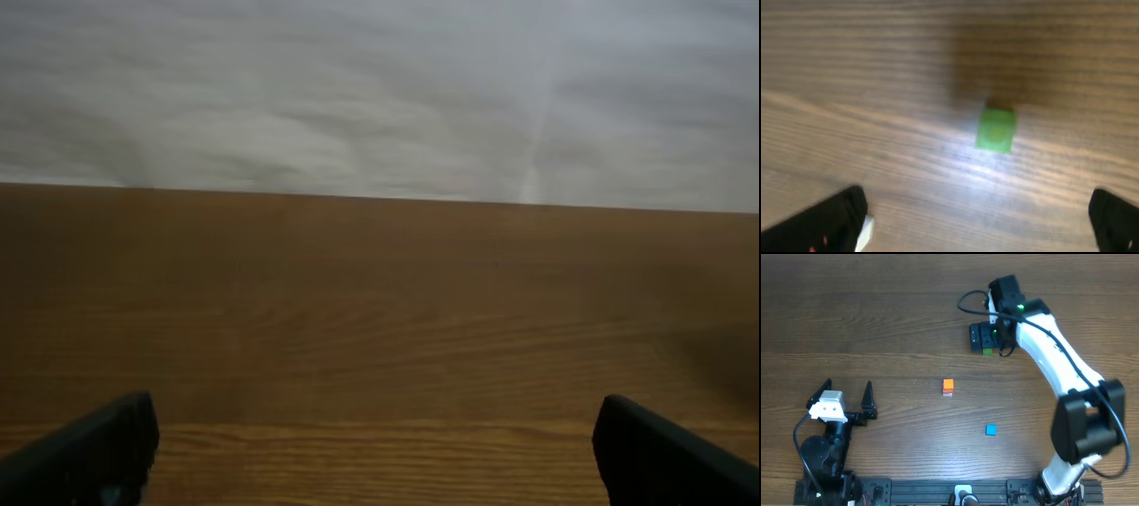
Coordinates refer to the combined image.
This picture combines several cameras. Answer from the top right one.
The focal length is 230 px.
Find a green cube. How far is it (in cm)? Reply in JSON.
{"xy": [996, 129], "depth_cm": 16.3}
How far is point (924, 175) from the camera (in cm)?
20.6
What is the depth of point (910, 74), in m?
0.19
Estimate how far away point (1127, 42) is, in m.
0.16
